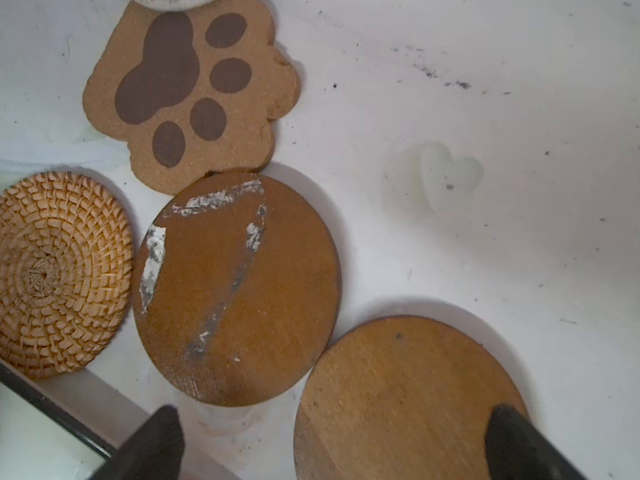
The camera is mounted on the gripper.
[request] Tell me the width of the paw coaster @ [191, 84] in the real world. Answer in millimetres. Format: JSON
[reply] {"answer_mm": 121}
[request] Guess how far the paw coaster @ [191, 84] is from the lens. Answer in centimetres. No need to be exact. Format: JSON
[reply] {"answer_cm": 22}
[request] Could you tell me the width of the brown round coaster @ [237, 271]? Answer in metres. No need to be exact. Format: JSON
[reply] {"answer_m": 0.11}
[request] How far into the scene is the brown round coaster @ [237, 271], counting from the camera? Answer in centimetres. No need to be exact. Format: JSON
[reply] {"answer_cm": 20}
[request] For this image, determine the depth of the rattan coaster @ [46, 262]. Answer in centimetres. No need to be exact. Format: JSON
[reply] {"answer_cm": 22}
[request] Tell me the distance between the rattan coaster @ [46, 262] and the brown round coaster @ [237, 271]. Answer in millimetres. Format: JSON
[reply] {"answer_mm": 115}
